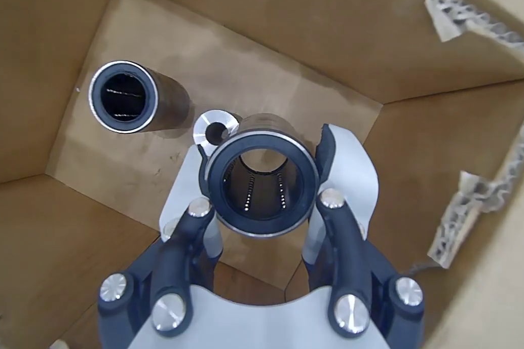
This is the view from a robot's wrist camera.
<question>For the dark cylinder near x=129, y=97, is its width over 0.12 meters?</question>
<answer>No.</answer>
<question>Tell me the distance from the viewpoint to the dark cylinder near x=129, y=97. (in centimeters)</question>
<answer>Approximately 19.9 centimeters.</answer>
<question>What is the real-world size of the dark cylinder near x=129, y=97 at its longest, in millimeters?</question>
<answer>Approximately 78 millimeters.</answer>
